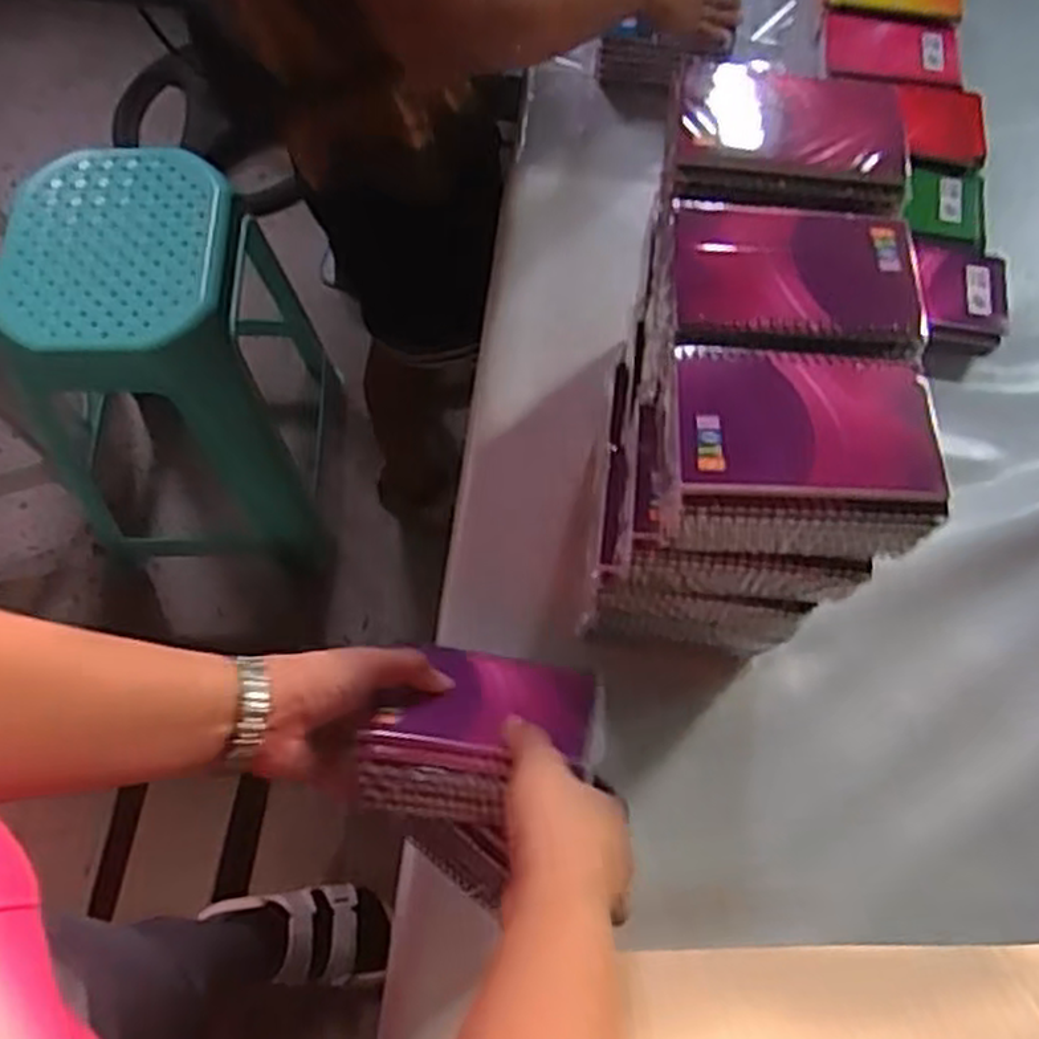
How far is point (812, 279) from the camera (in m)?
0.511
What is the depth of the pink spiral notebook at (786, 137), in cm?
55.5
